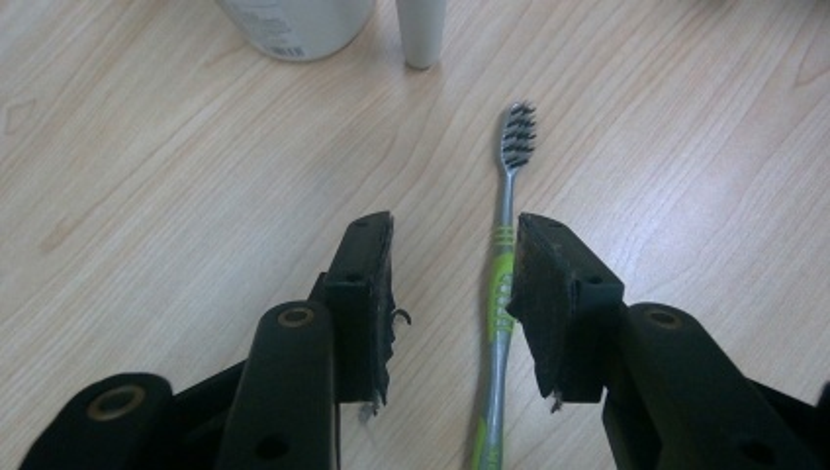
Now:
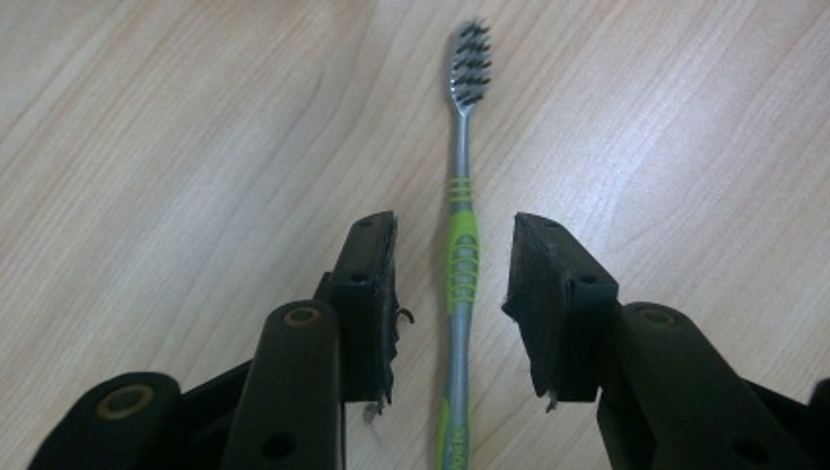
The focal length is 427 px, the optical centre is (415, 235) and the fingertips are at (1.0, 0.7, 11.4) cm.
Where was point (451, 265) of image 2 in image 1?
[494, 299]
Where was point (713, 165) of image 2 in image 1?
[722, 230]
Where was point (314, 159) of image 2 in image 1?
[382, 203]
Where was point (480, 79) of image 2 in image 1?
[526, 147]
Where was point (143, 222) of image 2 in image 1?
[235, 244]
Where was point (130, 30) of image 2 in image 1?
[247, 94]
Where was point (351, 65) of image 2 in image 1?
[419, 131]
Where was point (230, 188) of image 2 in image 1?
[310, 222]
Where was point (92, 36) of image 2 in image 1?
[218, 97]
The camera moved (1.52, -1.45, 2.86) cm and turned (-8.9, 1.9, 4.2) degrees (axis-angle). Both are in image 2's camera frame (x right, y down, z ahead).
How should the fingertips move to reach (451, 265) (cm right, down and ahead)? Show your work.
Match in image 1: (494, 299)
Lens distortion: small
Without the rotation = (494, 299) rotated by (8.9, -1.9, -4.2) degrees = (481, 227)
Parallax in y = 227 - 265 = -38 px
Pixels from centre = 227 - 235 = -8 px
Depth = (focal length × move down - pixels from centre × move ahead) / parallax = (427 × (-1.45) - (-8) × 2.86) / (-38) = (-619.15 - (-22.88)) / (-38) = -596.27 / (-38) = 15.7 cm
Right of the camera = (x - centre x) × depth / focal length = (451 - 415) × 15.7 / 427 = 1.3 cm
Down from the camera = (y - centre y) × depth / focal length = (265 - 235) × 15.7 / 427 = 1.1 cm
Offset = (right, down, depth) - fingertips = (1.3, 1.1, 15.7) - (1.0, 0.7, 11.4) = (0.3, 0.4, 4.3) cm
If I closed now, would that point be between the fingertips? no
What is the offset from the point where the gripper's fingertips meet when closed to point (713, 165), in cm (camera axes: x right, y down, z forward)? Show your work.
Match in image 1: (722, 230)
Lens distortion: small
Without the rotation = (722, 230) rotated by (8.9, -1.9, -4.2) degrees = (703, 142)
Parallax in y = 142 - 165 = -23 px
Pixels from centre = 142 - 235 = -93 px
Depth = (focal length × move down - pixels from centre × move ahead) / parallax = (427 × (-1.45) - (-93) × 2.86) / (-23) = (-619.15 - (-265.98)) / (-23) = -353.17 / (-23) = 15.4 cm
Right of the camera = (x - centre x) × depth / focal length = (713 - 415) × 15.4 / 427 = 10.7 cm
Down from the camera = (y - centre y) × depth / focal length = (165 - 235) × 15.4 / 427 = -2.5 cm
Offset = (right, down, depth) - fingertips = (10.7, -2.5, 15.4) - (1.0, 0.7, 11.4) = (9.7, -3.2, 4.0) cm
If I closed now, would that point be between the fingertips? no
